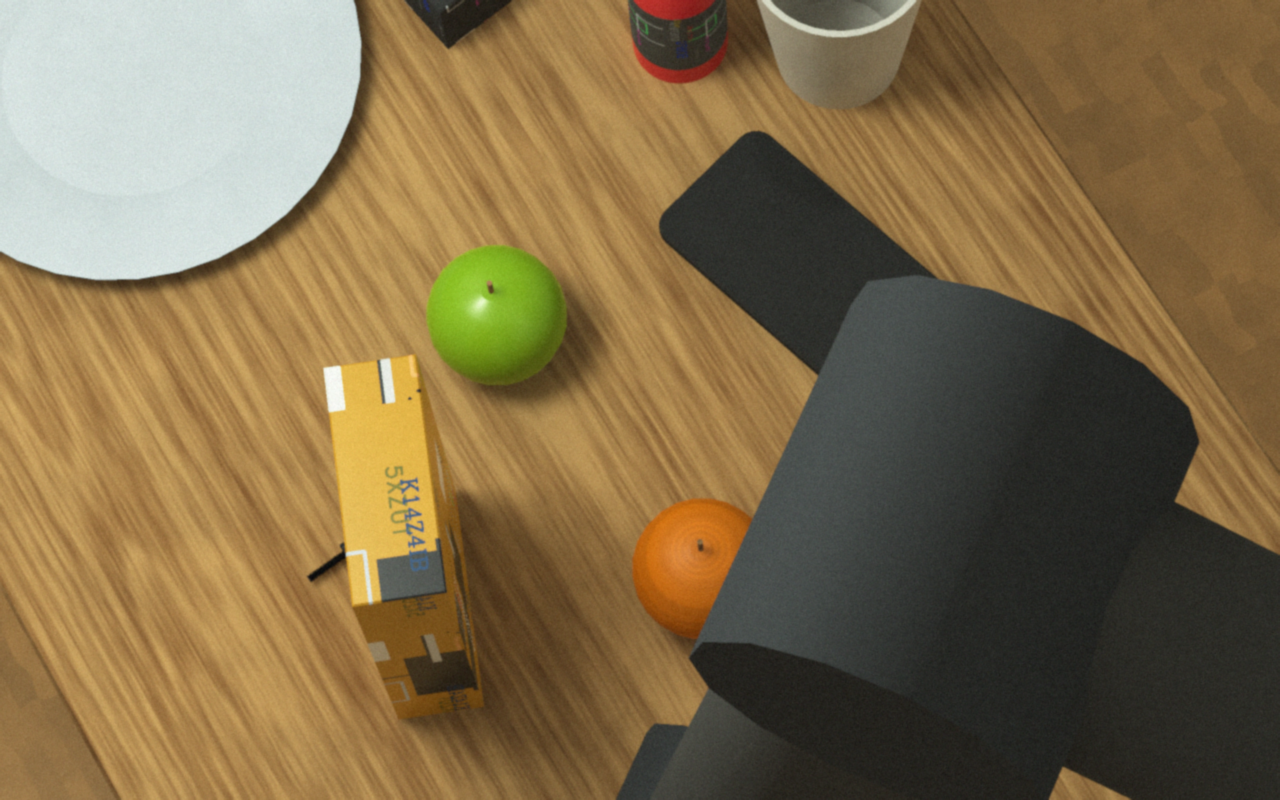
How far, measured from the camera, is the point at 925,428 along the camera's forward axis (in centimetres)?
89.5

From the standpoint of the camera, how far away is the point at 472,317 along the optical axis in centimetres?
166.5

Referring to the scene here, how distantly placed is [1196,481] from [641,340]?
0.26 m

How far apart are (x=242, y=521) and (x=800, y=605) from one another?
840mm

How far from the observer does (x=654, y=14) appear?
169.7cm

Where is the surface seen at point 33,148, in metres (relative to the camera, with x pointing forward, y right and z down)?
(1.762, -0.286, -0.119)

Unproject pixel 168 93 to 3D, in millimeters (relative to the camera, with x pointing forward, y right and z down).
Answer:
(1768, -223, -145)

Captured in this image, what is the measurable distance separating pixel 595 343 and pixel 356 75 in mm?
173

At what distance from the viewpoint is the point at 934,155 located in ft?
5.72

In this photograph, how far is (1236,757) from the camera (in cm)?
92.3

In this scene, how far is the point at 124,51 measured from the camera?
5.829 ft

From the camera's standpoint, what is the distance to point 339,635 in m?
1.68

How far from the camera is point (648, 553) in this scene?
64.24 inches

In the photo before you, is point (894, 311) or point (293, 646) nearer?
point (894, 311)

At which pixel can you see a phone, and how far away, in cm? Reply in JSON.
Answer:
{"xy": [781, 244], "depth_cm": 172.3}

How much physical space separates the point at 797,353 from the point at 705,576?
13.7 centimetres

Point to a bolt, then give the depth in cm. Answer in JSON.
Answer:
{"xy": [328, 564], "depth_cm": 168.2}

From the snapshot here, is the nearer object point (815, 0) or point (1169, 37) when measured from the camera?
point (815, 0)

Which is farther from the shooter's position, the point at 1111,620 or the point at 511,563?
the point at 511,563
